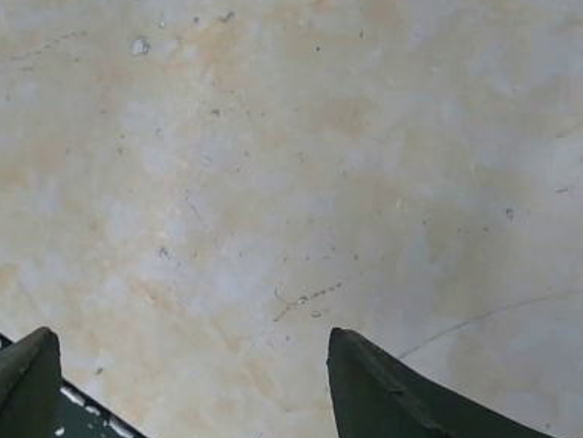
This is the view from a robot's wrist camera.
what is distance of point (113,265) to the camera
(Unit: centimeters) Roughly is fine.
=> That's 27cm.
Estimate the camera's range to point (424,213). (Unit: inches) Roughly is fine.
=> The camera is 9in from point (424,213).
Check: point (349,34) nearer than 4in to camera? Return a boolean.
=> False
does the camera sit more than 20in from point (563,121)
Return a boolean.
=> False
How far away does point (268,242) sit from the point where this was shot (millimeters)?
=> 242mm.
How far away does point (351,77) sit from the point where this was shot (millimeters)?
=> I'd say 227mm.
